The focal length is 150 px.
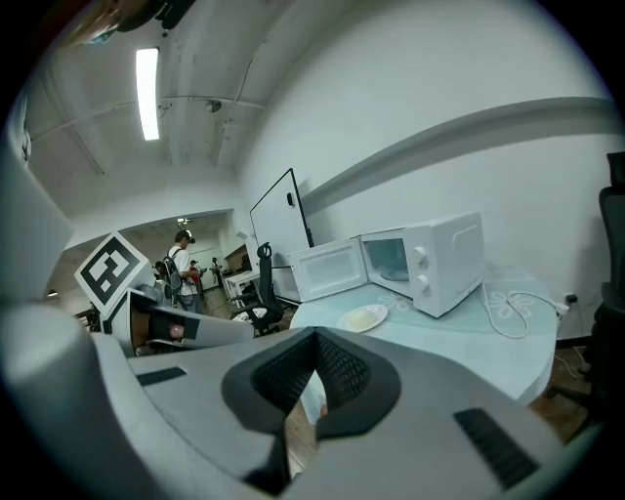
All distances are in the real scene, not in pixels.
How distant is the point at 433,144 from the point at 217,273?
548.1 centimetres

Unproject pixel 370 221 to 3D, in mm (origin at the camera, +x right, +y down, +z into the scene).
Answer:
(443, -238, 1104)

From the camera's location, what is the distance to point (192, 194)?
92.45 inches

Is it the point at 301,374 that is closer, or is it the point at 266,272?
the point at 301,374

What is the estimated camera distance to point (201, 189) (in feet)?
8.087

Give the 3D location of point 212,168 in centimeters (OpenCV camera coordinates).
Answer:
(-224.5, -183.5, 262.3)

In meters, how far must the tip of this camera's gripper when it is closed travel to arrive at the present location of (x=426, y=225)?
0.346

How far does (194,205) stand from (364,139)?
309.6 centimetres

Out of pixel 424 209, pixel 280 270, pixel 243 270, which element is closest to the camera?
pixel 424 209

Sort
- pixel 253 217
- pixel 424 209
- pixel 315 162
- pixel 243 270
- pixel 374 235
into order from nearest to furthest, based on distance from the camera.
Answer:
1. pixel 374 235
2. pixel 424 209
3. pixel 315 162
4. pixel 253 217
5. pixel 243 270

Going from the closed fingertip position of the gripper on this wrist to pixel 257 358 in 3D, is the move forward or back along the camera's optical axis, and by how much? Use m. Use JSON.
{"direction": "back", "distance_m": 0.042}

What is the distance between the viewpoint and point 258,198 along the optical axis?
7.269 ft

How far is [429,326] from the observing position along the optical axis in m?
0.305

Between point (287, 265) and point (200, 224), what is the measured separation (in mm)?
4669

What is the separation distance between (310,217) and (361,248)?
1.009 m

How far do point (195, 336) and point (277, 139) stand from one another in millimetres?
2071

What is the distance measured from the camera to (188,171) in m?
2.315

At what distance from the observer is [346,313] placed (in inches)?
20.15

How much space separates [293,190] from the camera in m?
1.250

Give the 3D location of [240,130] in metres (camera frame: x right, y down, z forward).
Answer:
(-1.276, -2.107, 1.979)

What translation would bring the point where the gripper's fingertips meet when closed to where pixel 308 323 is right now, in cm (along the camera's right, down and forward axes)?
(-1.6, 21.6, 41.0)

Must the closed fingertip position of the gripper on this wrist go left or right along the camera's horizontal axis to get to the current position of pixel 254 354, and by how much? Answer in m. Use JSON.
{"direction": "left", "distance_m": 0.026}

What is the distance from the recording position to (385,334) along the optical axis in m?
0.345

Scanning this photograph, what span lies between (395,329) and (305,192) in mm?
1323

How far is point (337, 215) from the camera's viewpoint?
4.376ft

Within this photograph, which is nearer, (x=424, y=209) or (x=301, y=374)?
(x=301, y=374)
